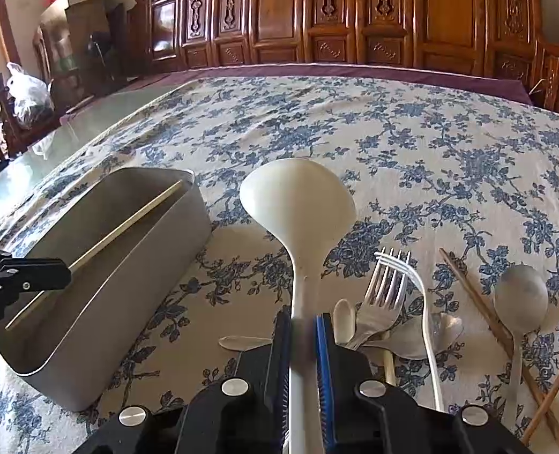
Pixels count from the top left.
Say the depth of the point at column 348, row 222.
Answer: 142 millimetres
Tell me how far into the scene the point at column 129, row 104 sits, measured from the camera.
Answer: 750 millimetres
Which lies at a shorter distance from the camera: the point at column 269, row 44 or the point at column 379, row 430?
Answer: The point at column 379, row 430
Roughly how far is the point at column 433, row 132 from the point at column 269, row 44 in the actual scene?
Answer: 1152 millimetres
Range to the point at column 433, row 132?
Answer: 384 millimetres
